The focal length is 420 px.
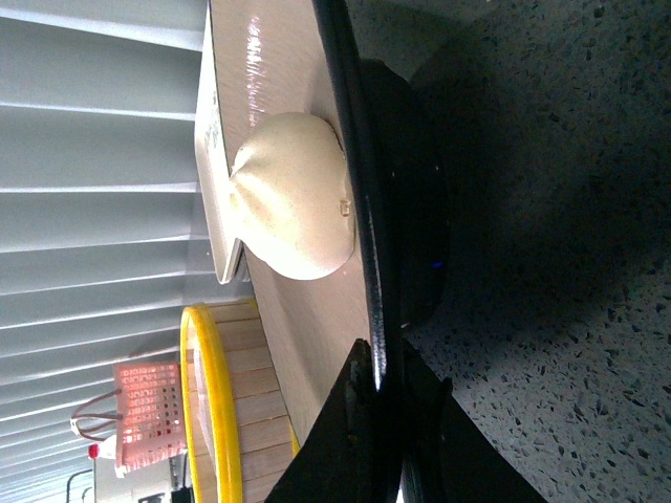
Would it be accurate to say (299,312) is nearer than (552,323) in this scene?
No

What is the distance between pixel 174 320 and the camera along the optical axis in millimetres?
1099

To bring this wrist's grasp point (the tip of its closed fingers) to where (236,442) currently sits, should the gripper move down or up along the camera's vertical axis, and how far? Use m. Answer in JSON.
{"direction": "down", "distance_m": 0.093}

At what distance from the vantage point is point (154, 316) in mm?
1053

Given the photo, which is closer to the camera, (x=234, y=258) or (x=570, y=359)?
(x=570, y=359)

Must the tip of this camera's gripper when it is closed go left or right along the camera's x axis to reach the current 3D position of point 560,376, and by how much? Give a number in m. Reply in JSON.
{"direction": "right", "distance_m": 0.056}

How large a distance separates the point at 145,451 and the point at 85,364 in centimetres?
31.3

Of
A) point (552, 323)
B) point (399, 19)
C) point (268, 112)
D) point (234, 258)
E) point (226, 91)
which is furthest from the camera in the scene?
point (234, 258)

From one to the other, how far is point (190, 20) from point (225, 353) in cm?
40.7

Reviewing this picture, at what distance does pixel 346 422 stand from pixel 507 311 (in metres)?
0.084

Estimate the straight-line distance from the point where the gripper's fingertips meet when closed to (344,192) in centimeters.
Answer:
5.7

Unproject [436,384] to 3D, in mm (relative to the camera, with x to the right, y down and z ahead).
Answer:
(19, 24, 80)

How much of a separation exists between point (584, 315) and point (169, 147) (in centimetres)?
68.1

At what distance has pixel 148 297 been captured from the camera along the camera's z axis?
96.5 centimetres

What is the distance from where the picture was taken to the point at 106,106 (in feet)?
1.786

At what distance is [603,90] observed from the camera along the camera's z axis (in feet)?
0.334

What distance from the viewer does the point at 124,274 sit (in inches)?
34.00

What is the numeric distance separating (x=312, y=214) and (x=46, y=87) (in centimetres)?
54.5

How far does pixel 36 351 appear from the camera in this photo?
39.13 inches

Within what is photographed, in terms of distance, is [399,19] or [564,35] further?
[399,19]

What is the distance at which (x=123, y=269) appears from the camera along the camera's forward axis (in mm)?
855

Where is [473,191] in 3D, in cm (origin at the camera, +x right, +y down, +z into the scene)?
(4.7, -2.2, 14.2)

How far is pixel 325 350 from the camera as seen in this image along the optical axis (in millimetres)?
182

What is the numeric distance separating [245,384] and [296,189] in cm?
19.3

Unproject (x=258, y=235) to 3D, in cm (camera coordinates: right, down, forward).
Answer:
(-2.6, -0.7, 14.3)

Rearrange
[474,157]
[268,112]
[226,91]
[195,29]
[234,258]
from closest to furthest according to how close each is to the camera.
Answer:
[474,157] < [268,112] < [226,91] < [234,258] < [195,29]

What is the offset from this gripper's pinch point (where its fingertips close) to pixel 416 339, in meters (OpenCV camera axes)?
(0.027, 0.013, 0.077)
